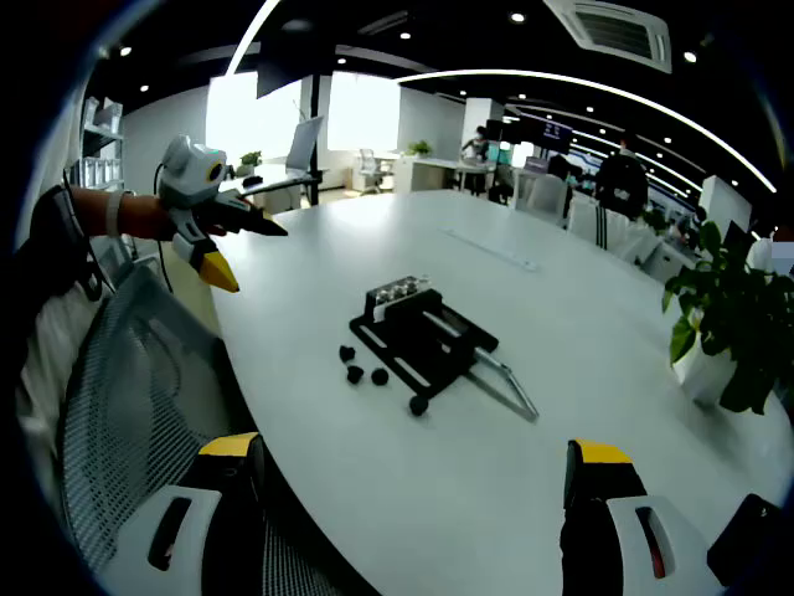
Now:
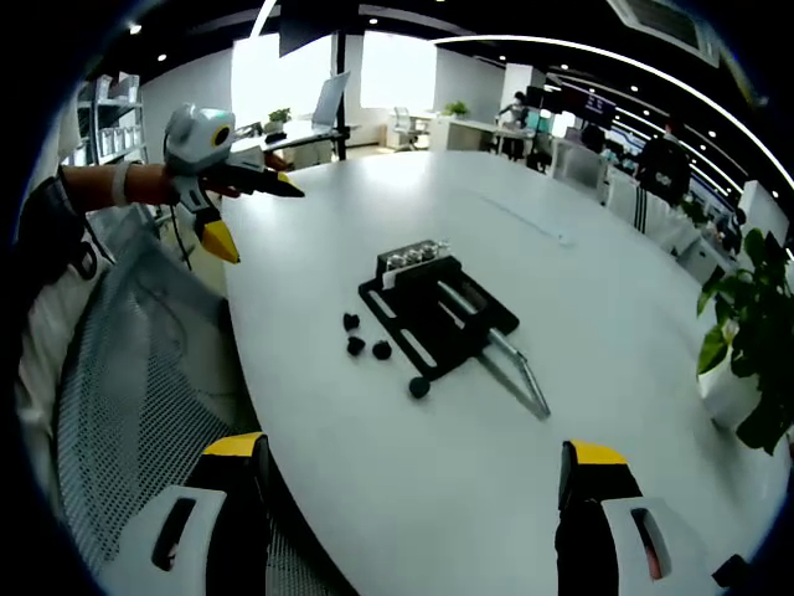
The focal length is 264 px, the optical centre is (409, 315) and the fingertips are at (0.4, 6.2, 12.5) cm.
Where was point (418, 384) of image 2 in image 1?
[417, 403]
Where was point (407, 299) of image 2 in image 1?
[395, 330]
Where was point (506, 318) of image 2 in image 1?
[487, 339]
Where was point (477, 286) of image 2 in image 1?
[456, 314]
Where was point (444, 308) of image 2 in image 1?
[432, 334]
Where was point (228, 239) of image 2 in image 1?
[227, 268]
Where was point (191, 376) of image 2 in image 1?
[190, 415]
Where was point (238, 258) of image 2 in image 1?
[238, 287]
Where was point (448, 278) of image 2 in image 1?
[431, 309]
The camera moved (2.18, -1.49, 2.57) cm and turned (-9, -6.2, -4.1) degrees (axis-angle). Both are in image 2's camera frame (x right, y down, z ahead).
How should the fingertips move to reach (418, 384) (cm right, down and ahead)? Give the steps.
Same point in image 1: (417, 403)
Lens distortion: small
Without the rotation = (417, 403) rotated by (9, 6.2, 4.1) degrees = (440, 361)
Parallax in y = 361 − 384 = -23 px
Pixels from centre = 361 − 315 = 46 px
Depth = (focal length × move down − pixels from centre × move ahead) / parallax = (264 × (-1.49) − 46 × 2.57) / (-23) = (-393.36 − 118.22) / (-23) = -511.58 / (-23) = 22.2 cm
Right of the camera = (x − centre x) × depth / focal length = (418 − 409) × 22.2 / 264 = 0.8 cm
Down from the camera = (y − centre y) × depth / focal length = (384 − 315) × 22.2 / 264 = 5.8 cm
From the fingertips = (right, down, depth) − fingertips = (0.8, 5.8, 22.2) − (0.4, 6.2, 12.5) = (0.4, -0.4, 9.7) cm
Would the fingertips close on that exact spot? no
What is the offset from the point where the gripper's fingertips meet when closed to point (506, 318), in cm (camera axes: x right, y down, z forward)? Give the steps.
Same point in image 1: (487, 339)
Lens distortion: too large to triangulate
Depth ≈ 29.4 cm
Right of the camera ≈ 11.4 cm
Down from the camera ≈ 0.3 cm
From the fingertips = (right, down, depth) − fingertips = (11.4, 0.3, 29.4) − (0.4, 6.2, 12.5) = (11.0, -5.9, 16.9) cm
Would the fingertips close on that exact spot? no
